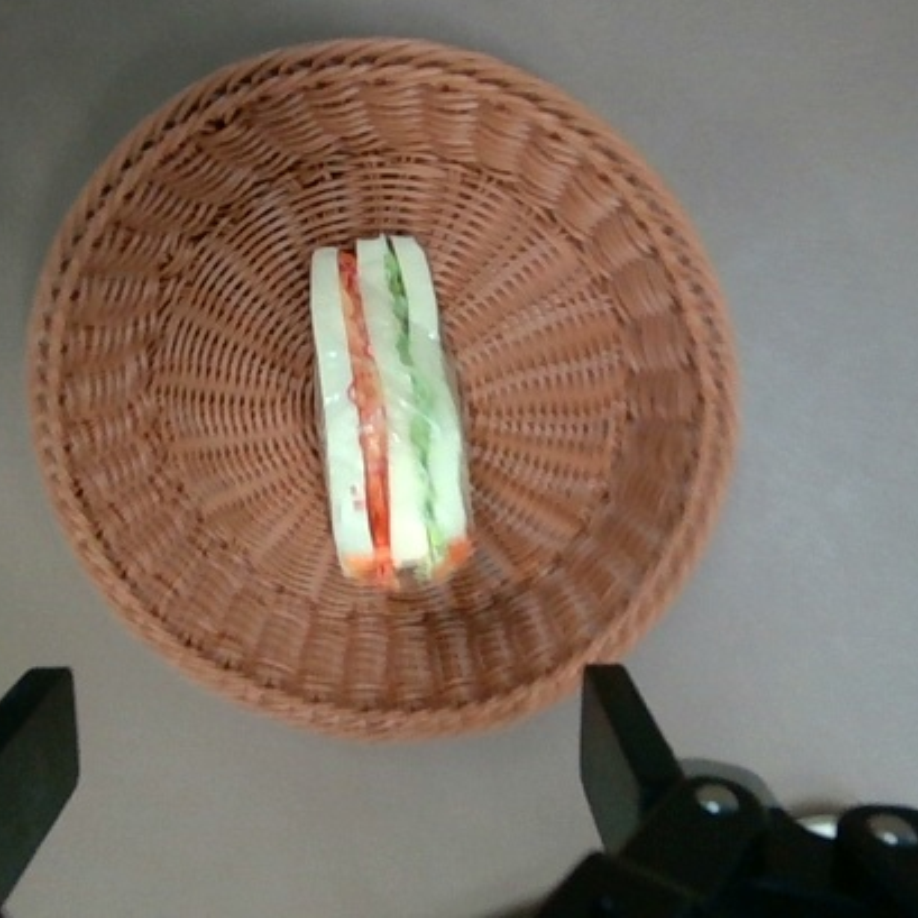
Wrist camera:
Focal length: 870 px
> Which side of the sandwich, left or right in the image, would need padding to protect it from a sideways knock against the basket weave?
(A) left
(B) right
B
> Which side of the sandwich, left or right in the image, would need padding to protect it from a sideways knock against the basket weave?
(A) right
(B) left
A
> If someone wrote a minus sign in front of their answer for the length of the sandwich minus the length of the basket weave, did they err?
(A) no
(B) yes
A
